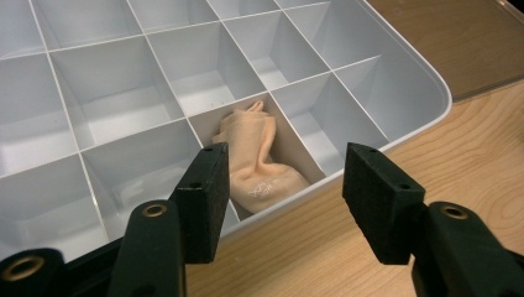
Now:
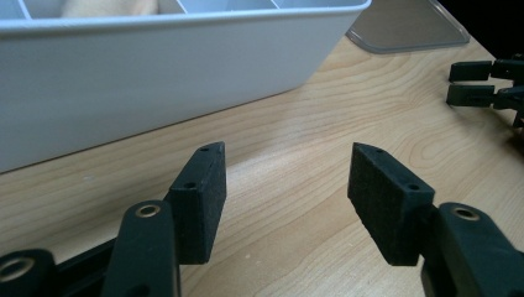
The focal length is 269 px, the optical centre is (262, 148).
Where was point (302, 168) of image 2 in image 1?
hidden
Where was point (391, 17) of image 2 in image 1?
[468, 52]
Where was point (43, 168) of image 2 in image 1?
hidden
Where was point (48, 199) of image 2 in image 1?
[218, 275]
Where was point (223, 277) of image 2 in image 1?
out of view
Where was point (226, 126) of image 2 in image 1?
[324, 204]
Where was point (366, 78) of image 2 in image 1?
[442, 134]
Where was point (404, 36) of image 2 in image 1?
[483, 72]
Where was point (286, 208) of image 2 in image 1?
[375, 275]
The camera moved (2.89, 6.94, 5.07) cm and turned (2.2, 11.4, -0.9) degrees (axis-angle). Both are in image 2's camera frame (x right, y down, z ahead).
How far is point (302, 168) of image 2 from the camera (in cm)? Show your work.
In image 1: hidden, so can't triangulate
Depth by eye: about 18.0 cm
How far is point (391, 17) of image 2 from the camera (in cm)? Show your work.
In image 1: (468, 52)
Lens distortion: small
Without the rotation = (468, 52) rotated by (-2.2, -11.4, 0.9) degrees = (393, 76)
Disparity in y = 76 - 17 = 59 px
Pixels from centre = 76 - 148 = -72 px
Depth = (focal length * move down - pixels from centre * move ahead) / disparity = (269 * 6.94 - (-72) * 5.07) / 59 = (1866.86 - (-365.04)) / 59 = 2231.9 / 59 = 37.8 cm
